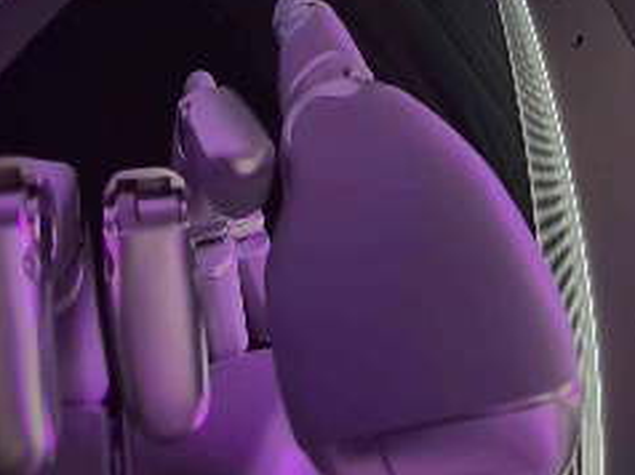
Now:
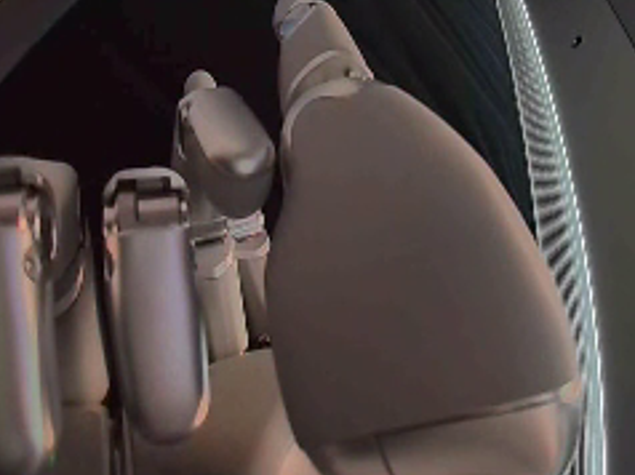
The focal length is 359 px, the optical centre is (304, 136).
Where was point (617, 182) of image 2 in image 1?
[617, 182]
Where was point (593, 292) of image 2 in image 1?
[592, 295]
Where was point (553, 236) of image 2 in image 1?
[553, 240]
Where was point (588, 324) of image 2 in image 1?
[587, 325]
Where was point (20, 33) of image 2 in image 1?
[22, 22]
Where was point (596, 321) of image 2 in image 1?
[594, 323]
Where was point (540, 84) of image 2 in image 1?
[540, 81]
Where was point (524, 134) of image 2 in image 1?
[524, 133]
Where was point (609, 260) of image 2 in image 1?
[608, 262]
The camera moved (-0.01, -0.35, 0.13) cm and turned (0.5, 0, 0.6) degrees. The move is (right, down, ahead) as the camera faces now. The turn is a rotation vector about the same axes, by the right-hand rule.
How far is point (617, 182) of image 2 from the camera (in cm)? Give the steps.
Match in image 1: (617, 182)
Lens distortion: too large to triangulate
Depth by eye: about 118.2 cm
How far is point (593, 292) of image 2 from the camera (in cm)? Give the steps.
Match in image 1: (592, 295)
Lens distortion: too large to triangulate
Depth by eye: about 108.6 cm
